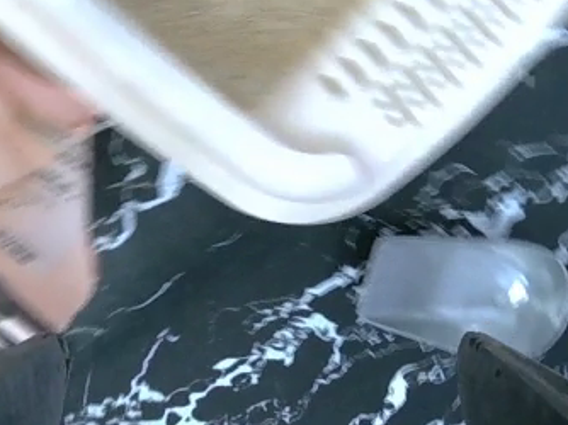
**Question:** Along the gripper's pointing direction, would the grey metal scoop lie beyond a 40 centimeters advance? Yes or no?
**Answer:** no

**Question:** If I wanted my jaws lined up with the grey metal scoop, how far would I slide sideways?
**Answer:** right: 10.6 centimeters

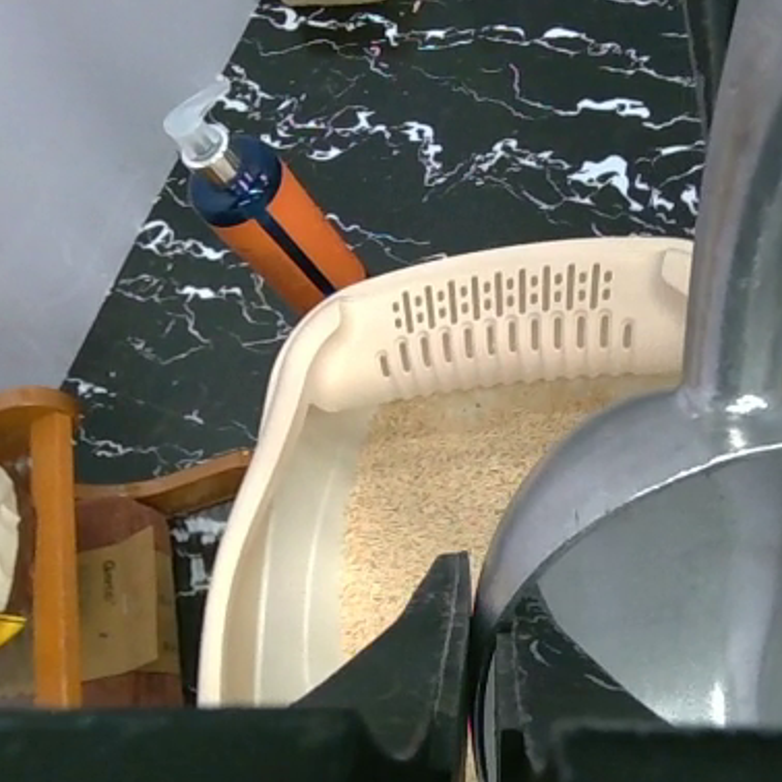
**Question:** Along the gripper's pointing direction, would the litter box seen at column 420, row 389 lie beyond a 10 centimeters advance? Yes or no?
**Answer:** yes

**Question:** If I wanted my jaws lined up with the litter box, how far would I slide sideways?
**Answer:** left: 3.8 centimeters

